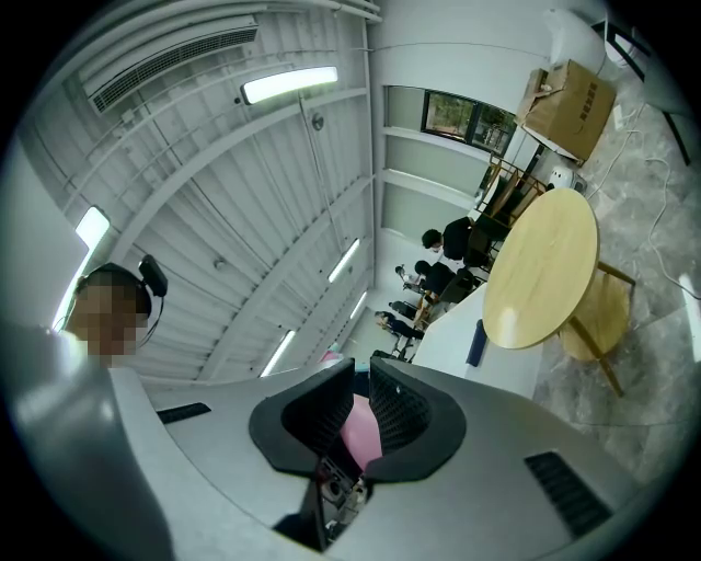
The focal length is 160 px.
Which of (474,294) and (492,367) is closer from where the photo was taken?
(492,367)

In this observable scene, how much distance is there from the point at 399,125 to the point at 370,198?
1.613 m

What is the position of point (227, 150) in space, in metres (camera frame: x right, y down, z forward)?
(-1.107, -1.090, 1.003)

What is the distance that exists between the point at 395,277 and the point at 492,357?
3.643m

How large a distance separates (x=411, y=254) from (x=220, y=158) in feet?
13.378

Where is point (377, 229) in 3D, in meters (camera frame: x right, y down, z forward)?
(0.597, -1.278, 4.360)

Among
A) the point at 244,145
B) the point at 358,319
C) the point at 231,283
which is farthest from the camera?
the point at 358,319

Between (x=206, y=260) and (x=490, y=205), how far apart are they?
131.37 inches

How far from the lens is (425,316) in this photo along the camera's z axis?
176.69 inches

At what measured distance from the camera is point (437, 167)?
2464 mm

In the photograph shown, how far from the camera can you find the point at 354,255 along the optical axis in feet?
12.908

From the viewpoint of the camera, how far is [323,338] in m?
4.024

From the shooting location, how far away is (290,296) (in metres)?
2.783

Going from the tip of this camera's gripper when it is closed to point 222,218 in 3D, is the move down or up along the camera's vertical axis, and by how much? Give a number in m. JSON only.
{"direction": "up", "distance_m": 0.605}

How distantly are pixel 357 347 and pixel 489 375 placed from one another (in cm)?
365.3

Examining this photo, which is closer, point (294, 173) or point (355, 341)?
point (294, 173)

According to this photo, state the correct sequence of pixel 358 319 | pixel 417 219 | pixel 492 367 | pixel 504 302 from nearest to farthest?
pixel 504 302
pixel 492 367
pixel 417 219
pixel 358 319

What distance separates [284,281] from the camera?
245.8cm

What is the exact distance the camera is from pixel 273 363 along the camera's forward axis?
8.059 ft

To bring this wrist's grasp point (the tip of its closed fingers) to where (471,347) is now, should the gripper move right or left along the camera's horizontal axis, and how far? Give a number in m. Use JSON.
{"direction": "right", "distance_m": 0.661}

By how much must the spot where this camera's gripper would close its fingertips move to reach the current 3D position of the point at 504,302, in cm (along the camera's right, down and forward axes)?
(54.6, 4.2, 36.8)

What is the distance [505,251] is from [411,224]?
136.72 inches

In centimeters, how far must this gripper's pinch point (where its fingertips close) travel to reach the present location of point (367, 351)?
423.7

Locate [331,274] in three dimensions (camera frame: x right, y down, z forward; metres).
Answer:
(-0.461, -0.042, 3.145)

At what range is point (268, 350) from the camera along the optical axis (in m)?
2.780

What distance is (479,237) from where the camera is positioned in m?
1.605

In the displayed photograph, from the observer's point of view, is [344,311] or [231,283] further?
[344,311]
